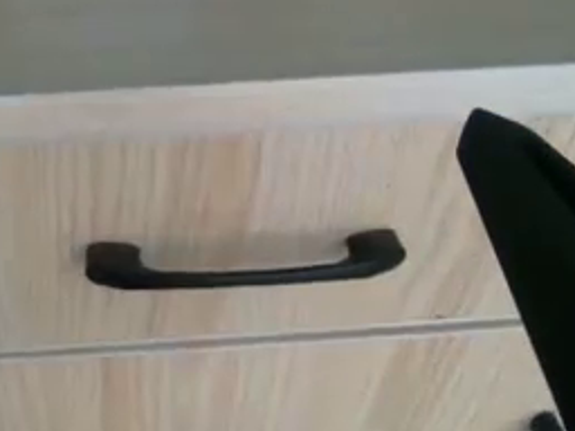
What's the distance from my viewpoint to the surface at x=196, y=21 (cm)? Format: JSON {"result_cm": 27.7}
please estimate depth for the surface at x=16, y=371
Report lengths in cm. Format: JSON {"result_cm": 36.9}
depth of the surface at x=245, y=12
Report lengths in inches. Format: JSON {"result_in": 11.3}
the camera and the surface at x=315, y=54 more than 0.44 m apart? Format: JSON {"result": false}
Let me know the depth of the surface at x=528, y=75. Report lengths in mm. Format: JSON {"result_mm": 294}
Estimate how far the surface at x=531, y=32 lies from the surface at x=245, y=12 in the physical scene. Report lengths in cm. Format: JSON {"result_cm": 11.0}
